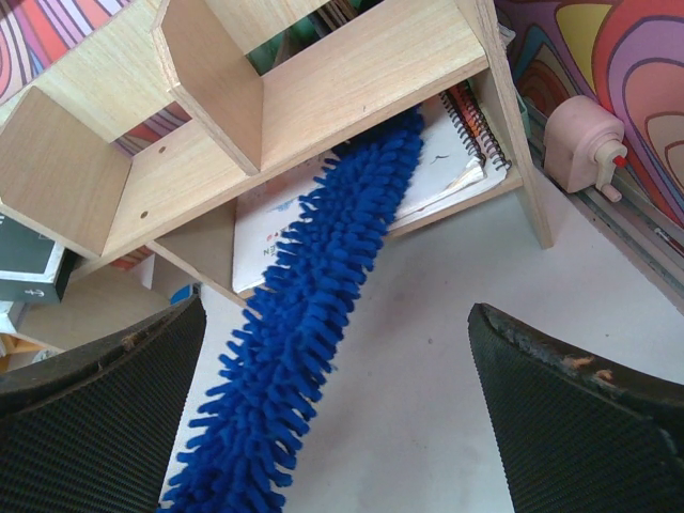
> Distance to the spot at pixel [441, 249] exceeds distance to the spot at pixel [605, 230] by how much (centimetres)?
7.4 centimetres
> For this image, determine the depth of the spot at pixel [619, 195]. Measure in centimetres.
43.7 centimetres
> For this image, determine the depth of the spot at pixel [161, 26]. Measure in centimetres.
27.4 centimetres
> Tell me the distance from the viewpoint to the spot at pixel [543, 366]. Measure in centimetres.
9.6 centimetres
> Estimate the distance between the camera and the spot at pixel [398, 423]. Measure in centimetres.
43.3 centimetres
